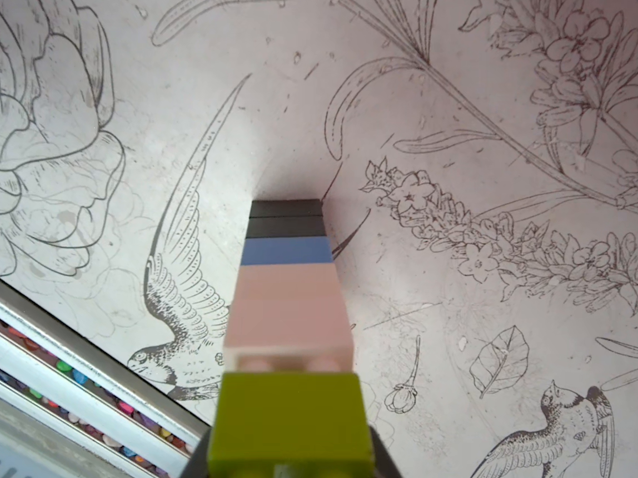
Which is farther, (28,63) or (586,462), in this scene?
(586,462)

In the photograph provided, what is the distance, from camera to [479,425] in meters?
0.24

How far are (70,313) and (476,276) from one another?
0.21m

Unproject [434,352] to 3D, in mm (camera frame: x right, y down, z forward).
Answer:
(64, 60, 219)

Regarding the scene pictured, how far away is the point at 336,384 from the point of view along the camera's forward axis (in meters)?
0.07

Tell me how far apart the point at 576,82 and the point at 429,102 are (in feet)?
0.20

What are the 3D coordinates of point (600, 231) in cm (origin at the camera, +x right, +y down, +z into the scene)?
(13.7, -0.3, 19.6)

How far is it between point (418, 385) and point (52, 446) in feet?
0.74

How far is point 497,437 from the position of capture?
0.25 metres

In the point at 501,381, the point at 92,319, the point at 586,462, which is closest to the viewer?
the point at 92,319

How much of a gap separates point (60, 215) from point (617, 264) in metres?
0.28

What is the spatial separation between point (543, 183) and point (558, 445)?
0.575 feet

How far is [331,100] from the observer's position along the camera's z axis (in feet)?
0.52

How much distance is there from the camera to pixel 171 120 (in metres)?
0.15

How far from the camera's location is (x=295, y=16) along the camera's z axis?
0.14m

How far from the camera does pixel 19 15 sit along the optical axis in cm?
13.5

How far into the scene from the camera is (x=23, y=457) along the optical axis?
0.724ft

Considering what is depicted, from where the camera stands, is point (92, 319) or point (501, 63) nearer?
point (501, 63)

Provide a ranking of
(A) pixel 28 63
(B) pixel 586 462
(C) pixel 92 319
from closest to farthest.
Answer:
1. (A) pixel 28 63
2. (C) pixel 92 319
3. (B) pixel 586 462

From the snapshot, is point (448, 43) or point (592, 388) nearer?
point (448, 43)

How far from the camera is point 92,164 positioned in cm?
15.9

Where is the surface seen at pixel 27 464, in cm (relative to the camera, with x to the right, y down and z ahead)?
(-18.5, 13.4, 22.4)

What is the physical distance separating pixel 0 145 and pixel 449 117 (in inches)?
7.71
